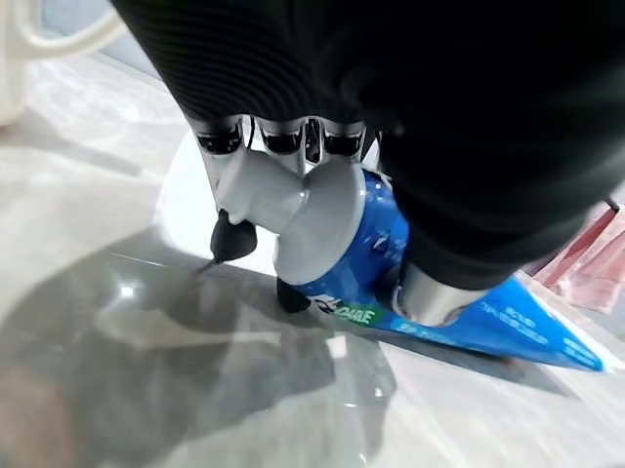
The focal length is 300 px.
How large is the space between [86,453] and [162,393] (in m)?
0.03

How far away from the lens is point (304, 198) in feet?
0.42

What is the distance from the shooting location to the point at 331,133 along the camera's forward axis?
0.402 ft

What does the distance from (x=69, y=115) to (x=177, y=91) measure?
19.3 cm

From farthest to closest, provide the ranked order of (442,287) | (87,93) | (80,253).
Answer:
(87,93) → (80,253) → (442,287)

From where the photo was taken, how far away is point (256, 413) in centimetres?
11.8

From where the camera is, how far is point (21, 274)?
103 mm

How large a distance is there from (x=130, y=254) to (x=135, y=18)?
0.313 feet

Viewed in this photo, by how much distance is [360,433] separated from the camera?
133 millimetres

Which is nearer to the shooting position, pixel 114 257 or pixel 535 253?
pixel 535 253

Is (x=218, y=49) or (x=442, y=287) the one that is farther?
(x=442, y=287)

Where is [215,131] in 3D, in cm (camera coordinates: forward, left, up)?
(10.5, 3.6, 4.2)

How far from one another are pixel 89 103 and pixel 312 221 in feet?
0.81

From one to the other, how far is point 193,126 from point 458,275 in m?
0.10

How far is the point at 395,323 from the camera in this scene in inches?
5.94

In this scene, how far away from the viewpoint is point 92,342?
103 mm

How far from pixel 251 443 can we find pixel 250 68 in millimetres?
120

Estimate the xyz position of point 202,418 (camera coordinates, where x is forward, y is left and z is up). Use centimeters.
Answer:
(10.8, 4.1, -5.9)

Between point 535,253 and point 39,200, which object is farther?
point 39,200

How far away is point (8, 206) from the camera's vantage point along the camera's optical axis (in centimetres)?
12.0

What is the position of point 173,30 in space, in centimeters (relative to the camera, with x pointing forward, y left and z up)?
(6.4, 3.1, 4.7)

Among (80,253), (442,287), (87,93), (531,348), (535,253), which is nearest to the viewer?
(535,253)

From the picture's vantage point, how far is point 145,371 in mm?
107
